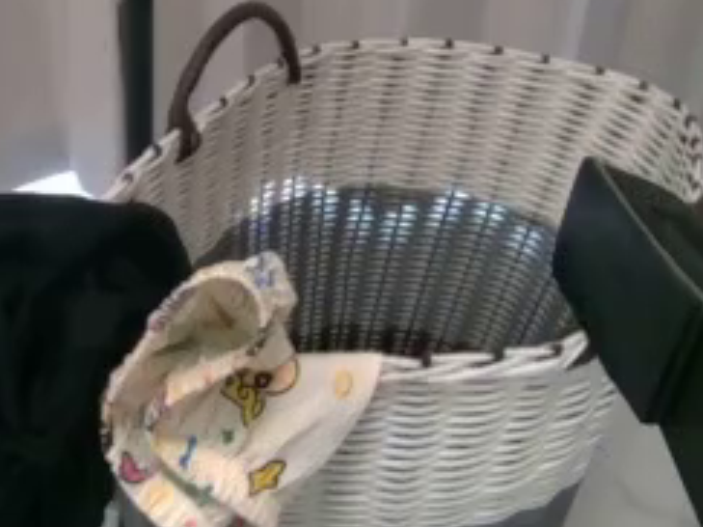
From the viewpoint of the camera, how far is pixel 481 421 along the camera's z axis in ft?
1.706

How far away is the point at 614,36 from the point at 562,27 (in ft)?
0.233

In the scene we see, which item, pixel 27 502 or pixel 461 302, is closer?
pixel 27 502

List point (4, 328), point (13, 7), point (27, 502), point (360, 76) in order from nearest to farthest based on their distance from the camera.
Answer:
point (4, 328) → point (27, 502) → point (360, 76) → point (13, 7)

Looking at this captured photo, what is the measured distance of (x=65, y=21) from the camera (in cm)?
120.9

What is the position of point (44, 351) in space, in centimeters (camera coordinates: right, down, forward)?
(-15.1, 4.4, 44.8)

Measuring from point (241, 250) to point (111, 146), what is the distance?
0.575m

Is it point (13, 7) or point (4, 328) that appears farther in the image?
point (13, 7)

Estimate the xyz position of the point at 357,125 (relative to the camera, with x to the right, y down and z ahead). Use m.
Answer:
(0.002, -0.117, 0.812)

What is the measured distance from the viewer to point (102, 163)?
4.292ft

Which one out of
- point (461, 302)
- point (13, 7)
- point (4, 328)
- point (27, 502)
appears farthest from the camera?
point (13, 7)

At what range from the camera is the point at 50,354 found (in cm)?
44.9

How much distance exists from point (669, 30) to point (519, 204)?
0.576 m

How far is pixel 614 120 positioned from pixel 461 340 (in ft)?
0.846

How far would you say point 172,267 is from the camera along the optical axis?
55.8 centimetres

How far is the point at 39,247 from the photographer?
459mm

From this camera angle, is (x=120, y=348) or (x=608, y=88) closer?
(x=120, y=348)

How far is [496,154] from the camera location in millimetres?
861

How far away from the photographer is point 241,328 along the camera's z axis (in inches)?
16.91

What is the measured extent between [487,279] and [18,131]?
731 millimetres

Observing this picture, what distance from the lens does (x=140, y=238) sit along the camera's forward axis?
20.76 inches

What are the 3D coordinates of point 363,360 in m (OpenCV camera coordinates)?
(0.004, 0.048, 0.482)

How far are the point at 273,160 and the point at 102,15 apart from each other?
0.556m
